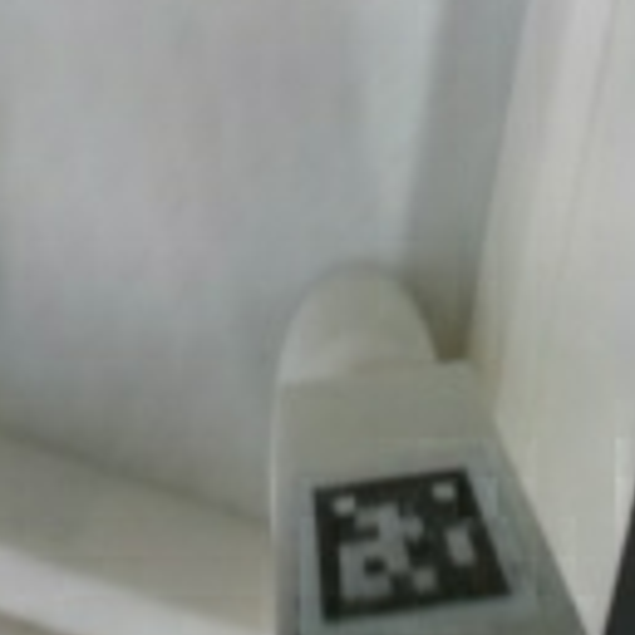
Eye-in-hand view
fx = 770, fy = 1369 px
**Question:** In terms of depth, which comes first from the camera: the spot at (563, 27) or the spot at (479, 292)?
**Answer:** the spot at (563, 27)

**Question:** What depth would a depth sensor at the camera report for the spot at (159, 243)?
**Answer:** 0.144m

**Question:** How far apart, point to point, are the spot at (401, 381) and the spot at (307, 361)?
**Answer:** 0.024m

**Question:** what is distance of the spot at (401, 381) to the camera
**Answer:** 0.112m

